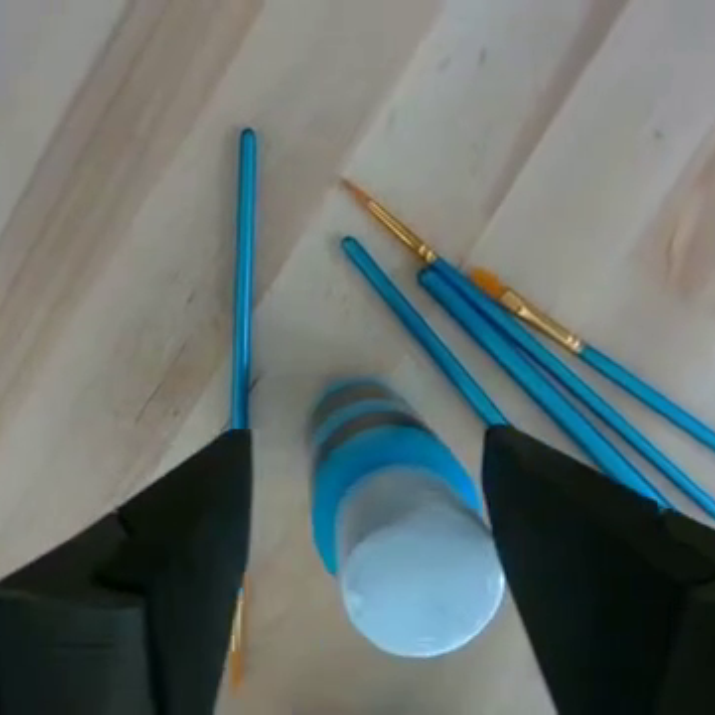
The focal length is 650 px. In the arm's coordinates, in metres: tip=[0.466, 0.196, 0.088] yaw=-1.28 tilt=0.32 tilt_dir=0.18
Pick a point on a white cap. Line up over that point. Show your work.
White cap: pixel (422, 582)
Spot straight below the gripper: (371, 442)
Error right in the picture ≈ 0.004 m
Error up in the picture ≈ -0.015 m
Picture right, in the arm's axes = (cos(yaw), sin(yaw)) = (cos(-1.28), sin(-1.28)) = (0.287, -0.958)
Picture up, in the arm's axes = (-sin(yaw), cos(yaw)) = (0.958, 0.287)
Move = error right · picture right + error up · picture up = 0.004 · (0.287, -0.958) + (-0.015) · (0.958, 0.287) = (-0.013, -0.008) m
Target = tip + move = (0.466, 0.196) + (-0.013, -0.008) = (0.453, 0.188) m
Distance to move = √((-0.013)² + (-0.008)²) = 0.015 m
Lined up already (within 0.02 m)? 0.015 < 0.02, so yes
